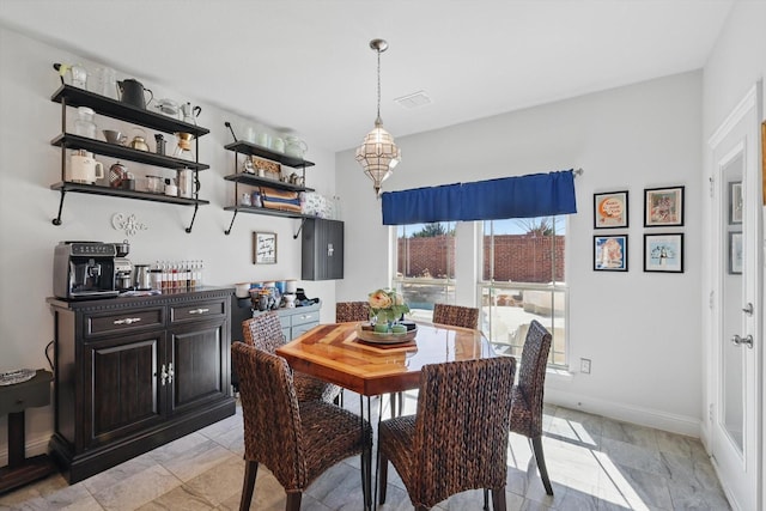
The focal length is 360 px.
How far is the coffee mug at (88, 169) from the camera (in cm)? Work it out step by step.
Opposite edges: (67, 168), (103, 168)
True size ≈ 24.5 cm
Size in pixels = 103 − 67 = 36 px
Distance from the camera = focal length × true size / size in pixels = 360 × 24.5 / 36 = 245.0 cm
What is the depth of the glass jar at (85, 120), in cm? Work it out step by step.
Opposite edges: (85, 107), (85, 137)
True size ≈ 21.0 cm
Size in pixels = 137 − 107 = 30 px
Distance from the camera = focal length × true size / size in pixels = 360 × 21.0 / 30 = 252.0 cm
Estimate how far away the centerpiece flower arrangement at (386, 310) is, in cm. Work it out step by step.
Opposite edges: (388, 288), (388, 332)
True size ≈ 27.6 cm
Size in pixels = 332 − 288 = 44 px
Distance from the camera = focal length × true size / size in pixels = 360 × 27.6 / 44 = 225.8 cm
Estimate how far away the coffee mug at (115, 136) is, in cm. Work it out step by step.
Opposite edges: (102, 134), (128, 138)
True size ≈ 18.7 cm
Size in pixels = √((128 − 102)² + (138 − 134)²) = 26 px
Distance from the camera = focal length × true size / size in pixels = 360 × 18.7 / 26 = 258.9 cm
